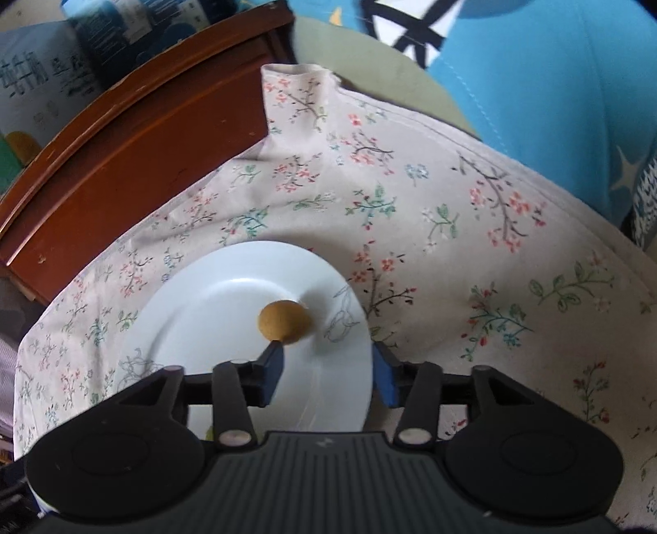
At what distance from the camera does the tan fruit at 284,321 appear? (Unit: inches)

Maybe 6.8 inches.

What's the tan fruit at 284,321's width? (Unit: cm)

Around 3.0 centimetres across.

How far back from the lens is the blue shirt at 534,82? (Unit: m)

About 0.074 metres.

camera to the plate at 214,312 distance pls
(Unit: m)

0.219 metres from the camera.

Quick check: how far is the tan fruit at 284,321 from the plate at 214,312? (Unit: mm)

My estimate is 77 millimetres.

